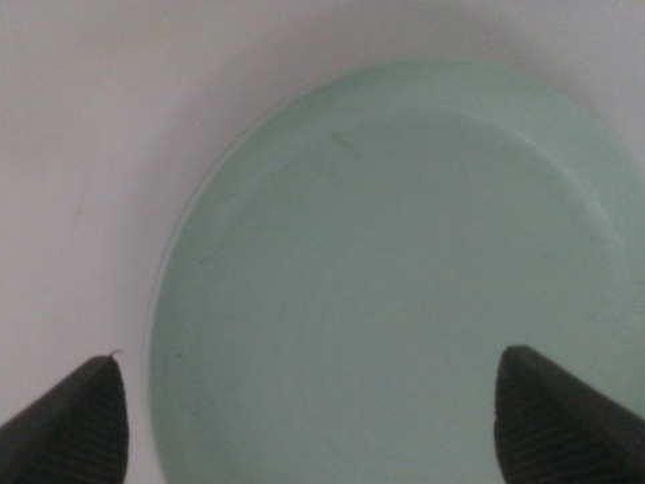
The straight-line distance between the gripper tips and the mint green bowl near (417, 284) is 10.4 cm.
